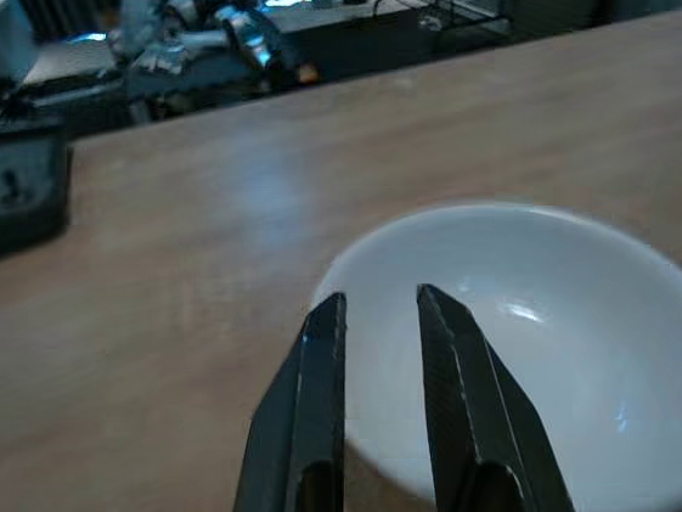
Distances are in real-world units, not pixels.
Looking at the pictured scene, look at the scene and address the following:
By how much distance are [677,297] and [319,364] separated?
17.6 cm

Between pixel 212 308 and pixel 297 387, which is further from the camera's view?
pixel 212 308

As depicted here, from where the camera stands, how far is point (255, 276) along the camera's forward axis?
322 millimetres

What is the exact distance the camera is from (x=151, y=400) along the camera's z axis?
0.823ft

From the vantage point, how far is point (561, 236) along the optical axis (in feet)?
0.750

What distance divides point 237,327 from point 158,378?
49mm

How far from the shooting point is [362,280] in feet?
0.788

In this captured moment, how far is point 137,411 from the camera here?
24.6cm

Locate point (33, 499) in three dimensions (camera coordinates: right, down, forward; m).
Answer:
(-0.134, 0.106, 0.218)

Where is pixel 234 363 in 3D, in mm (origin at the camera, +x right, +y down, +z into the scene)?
(-56, 56, 262)

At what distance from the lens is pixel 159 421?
23.9cm

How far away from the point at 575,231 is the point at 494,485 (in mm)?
186

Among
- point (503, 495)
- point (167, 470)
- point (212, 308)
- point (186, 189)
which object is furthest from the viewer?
point (186, 189)

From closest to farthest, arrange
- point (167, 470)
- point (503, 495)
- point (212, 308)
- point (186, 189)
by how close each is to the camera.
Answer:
1. point (503, 495)
2. point (167, 470)
3. point (212, 308)
4. point (186, 189)

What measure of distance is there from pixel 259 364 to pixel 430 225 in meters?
0.113

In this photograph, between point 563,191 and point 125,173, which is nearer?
point 563,191

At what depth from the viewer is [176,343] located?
282 mm

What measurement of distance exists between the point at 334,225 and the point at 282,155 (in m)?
0.143

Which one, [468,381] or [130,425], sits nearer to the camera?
[468,381]

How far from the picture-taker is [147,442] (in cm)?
23.1

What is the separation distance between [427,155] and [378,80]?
213 mm

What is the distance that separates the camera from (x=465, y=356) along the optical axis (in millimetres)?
80

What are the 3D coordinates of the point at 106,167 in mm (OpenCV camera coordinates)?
(-240, -91, 505)
